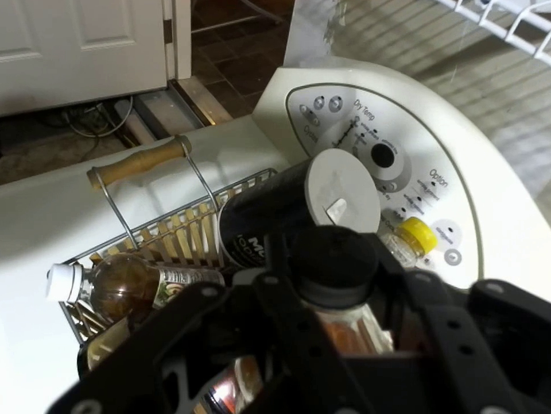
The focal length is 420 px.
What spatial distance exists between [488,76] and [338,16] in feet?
1.15

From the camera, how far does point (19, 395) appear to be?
388mm

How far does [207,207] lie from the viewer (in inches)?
17.21

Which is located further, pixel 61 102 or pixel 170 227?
pixel 61 102

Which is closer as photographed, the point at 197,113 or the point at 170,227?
the point at 170,227

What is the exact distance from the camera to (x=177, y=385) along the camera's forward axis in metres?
0.10

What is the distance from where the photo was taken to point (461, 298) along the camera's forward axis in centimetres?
12.9

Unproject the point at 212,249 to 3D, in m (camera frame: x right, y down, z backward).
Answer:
(-0.068, 0.046, -0.446)

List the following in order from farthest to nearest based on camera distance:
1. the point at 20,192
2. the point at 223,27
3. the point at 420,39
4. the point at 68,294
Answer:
the point at 223,27, the point at 420,39, the point at 20,192, the point at 68,294

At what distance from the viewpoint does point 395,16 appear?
802mm

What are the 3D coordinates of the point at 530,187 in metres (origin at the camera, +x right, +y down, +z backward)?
(0.414, -0.031, -0.716)

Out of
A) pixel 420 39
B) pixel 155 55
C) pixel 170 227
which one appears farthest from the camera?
pixel 155 55

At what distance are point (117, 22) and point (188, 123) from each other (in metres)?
0.48

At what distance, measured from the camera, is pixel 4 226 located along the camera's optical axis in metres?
0.49

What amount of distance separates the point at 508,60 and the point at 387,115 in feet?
0.96

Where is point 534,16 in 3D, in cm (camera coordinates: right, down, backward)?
(18.5, -13.6, -31.7)

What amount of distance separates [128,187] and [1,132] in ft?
5.29

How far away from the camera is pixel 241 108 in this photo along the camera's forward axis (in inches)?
77.14

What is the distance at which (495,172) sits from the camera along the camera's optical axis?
0.46 meters

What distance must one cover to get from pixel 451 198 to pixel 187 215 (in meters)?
0.28

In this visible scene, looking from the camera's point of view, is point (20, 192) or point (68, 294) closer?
point (68, 294)

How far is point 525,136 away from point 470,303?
679 millimetres

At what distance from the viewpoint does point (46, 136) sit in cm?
182.4
